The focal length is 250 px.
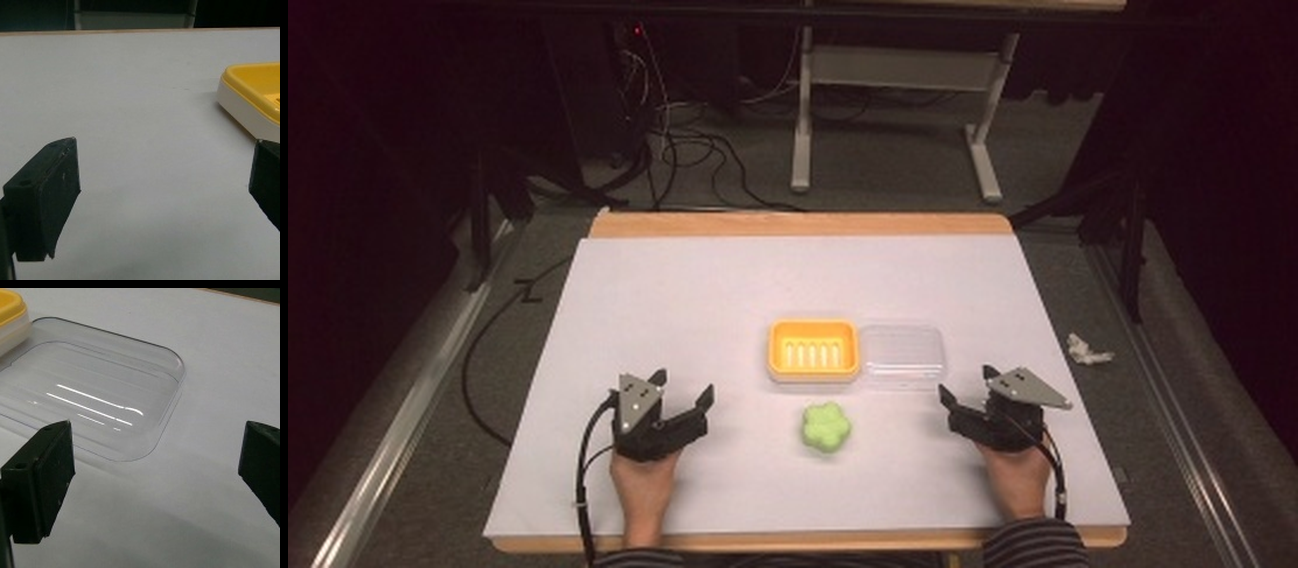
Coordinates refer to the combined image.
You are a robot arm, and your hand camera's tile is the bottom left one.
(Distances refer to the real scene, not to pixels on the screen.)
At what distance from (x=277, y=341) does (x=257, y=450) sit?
222 millimetres

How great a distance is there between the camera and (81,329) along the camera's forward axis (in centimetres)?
24.2

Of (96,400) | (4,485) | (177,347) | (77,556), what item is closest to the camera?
(4,485)

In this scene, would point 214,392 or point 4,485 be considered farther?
point 214,392

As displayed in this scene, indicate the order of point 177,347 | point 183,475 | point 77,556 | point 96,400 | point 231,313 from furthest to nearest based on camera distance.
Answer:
point 231,313
point 177,347
point 96,400
point 183,475
point 77,556

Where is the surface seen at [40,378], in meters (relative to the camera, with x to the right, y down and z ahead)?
(-0.074, -0.037, 0.186)

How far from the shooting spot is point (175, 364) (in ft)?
0.702

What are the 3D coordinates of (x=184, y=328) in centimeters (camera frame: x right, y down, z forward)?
(4.6, -10.3, 26.2)

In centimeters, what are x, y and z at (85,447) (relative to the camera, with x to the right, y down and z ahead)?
(-3.2, 1.1, 14.8)

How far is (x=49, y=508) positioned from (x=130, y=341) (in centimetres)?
19.2

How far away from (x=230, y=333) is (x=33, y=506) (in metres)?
0.260

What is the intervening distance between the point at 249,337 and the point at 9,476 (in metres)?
0.266

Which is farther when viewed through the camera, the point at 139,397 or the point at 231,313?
the point at 231,313

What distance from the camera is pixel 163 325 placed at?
26.2 centimetres

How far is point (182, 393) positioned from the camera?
0.190 meters

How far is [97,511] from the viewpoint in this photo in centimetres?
12.3

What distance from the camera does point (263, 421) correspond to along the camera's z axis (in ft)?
0.581

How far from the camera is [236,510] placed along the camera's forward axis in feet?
0.427

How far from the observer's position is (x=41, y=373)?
0.190m

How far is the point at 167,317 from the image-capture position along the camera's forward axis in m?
0.276

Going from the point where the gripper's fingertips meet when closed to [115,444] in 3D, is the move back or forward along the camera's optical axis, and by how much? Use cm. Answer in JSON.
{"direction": "forward", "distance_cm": 3.9}

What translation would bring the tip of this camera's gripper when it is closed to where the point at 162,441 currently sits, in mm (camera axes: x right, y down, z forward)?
(7, 2, 44)

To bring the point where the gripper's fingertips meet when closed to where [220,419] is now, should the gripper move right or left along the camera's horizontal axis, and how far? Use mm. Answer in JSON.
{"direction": "right", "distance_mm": 48}

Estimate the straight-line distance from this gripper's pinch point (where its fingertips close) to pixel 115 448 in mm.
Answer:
43

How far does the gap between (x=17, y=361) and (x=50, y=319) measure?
0.247ft

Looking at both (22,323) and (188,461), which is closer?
(188,461)

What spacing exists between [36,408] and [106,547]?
0.328 ft
